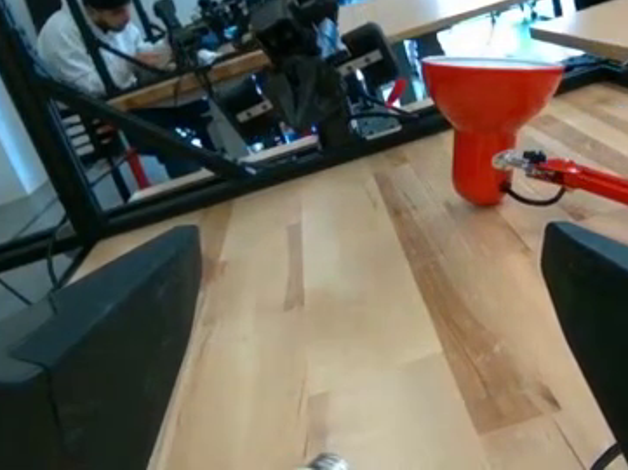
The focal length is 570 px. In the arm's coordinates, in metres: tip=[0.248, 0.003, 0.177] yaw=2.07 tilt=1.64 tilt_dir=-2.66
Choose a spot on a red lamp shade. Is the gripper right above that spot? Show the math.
Red lamp shade: pixel (494, 105)
Spot straight below the gripper: below the picture
Gap right in the picture ≈ 0.097 m
Gap up in the picture ≈ 0.355 m
Picture right, in the arm's axes = (cos(yaw), sin(yaw)) = (cos(2.07), sin(2.07)) = (-0.479, 0.878)
Picture up, in the arm's axes = (-sin(yaw), cos(yaw)) = (-0.878, -0.479)
Move = gap right × picture right + gap up × picture up = 0.097 × (-0.479, 0.878) + 0.355 × (-0.878, -0.479) = (-0.358, -0.085) m
Target = tip + move = (0.248, 0.003) + (-0.358, -0.085) = (-0.110, -0.082) m
Length of the move = √((-0.358)² + (-0.085)²) = 0.368 m
Lined up (within 0.02 m)? 0.368 ≥ 0.02, so no
